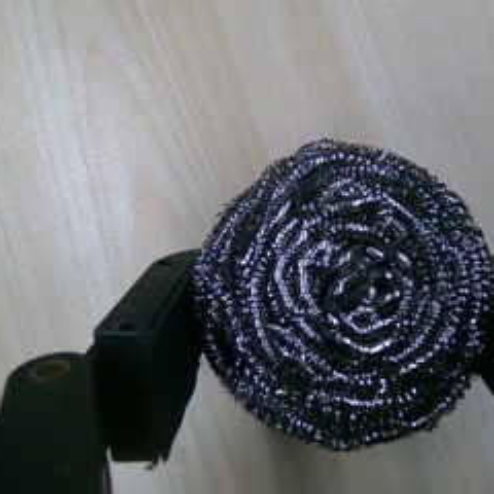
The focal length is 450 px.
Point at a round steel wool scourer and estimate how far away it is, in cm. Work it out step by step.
Location: (344, 272)
Edge pixels: (279, 429), (411, 166)
Apparent size = √((411 - 279)² + (429 - 166)²) = 294 px
Actual size ≈ 5.2 cm
Distance = focal length · actual size / apparent size = 450 · 5.2 / 294 = 8.0 cm
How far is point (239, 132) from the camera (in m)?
0.129
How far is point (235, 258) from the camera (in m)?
0.080
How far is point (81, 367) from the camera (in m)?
0.066
